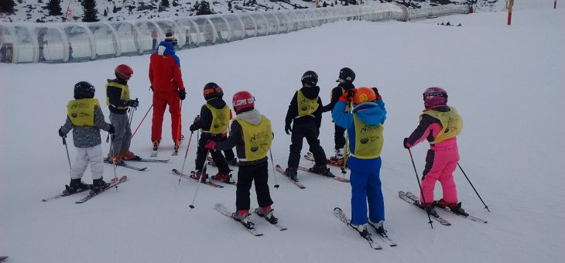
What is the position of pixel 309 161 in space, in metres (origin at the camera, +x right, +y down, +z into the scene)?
(0.53, 0.59, 9.19)

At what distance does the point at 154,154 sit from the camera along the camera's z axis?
9195 millimetres

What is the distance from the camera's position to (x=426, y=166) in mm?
6434

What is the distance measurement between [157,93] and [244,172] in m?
4.28

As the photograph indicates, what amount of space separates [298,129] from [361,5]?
27796mm

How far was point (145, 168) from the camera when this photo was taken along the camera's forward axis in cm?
831

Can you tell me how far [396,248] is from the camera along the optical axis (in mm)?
5422

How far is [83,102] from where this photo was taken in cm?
673

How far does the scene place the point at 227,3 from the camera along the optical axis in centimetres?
4356

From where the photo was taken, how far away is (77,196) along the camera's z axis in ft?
22.5

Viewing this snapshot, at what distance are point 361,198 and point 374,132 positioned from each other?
0.82 m

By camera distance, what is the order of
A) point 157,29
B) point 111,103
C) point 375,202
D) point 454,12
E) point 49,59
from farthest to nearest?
point 454,12
point 157,29
point 49,59
point 111,103
point 375,202

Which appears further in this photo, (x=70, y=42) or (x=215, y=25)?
(x=215, y=25)

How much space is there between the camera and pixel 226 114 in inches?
301

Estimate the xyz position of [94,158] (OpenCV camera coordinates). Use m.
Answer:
(-2.82, 0.40, 6.94)

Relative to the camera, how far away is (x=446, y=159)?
20.6 ft

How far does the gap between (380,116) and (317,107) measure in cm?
224

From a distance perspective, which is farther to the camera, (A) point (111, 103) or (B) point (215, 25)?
(B) point (215, 25)

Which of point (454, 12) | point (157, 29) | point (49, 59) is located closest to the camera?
point (49, 59)

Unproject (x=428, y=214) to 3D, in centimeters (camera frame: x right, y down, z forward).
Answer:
(192, 110, 608)

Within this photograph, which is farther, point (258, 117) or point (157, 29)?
point (157, 29)

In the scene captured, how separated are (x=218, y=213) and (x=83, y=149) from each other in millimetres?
2318

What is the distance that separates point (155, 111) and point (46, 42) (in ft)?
35.0
